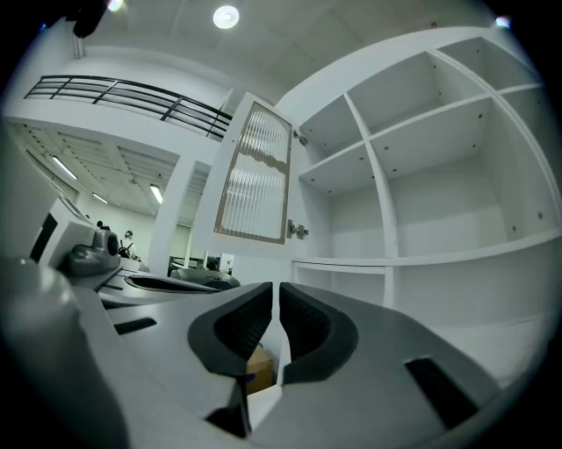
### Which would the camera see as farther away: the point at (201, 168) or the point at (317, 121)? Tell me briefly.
That's the point at (201, 168).

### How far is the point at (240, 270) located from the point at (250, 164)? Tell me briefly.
~1209 millimetres

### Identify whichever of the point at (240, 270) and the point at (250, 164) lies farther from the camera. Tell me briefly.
The point at (240, 270) is the more distant one.

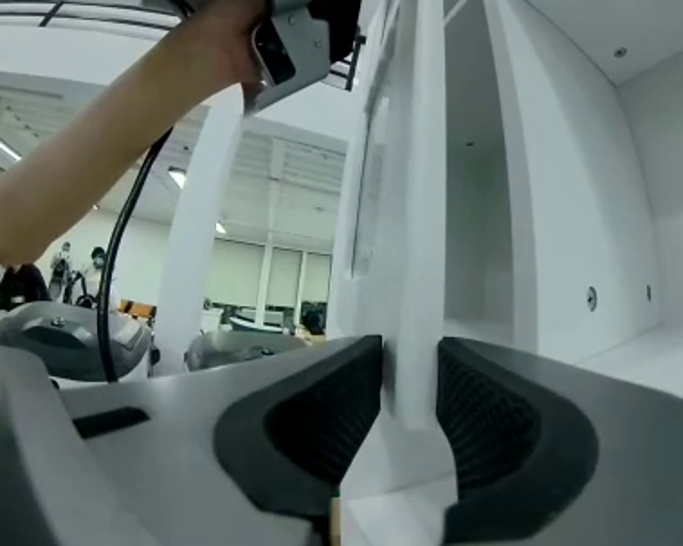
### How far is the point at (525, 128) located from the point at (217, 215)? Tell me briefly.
~1811 millimetres

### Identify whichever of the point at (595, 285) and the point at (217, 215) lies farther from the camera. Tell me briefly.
The point at (217, 215) is the more distant one.

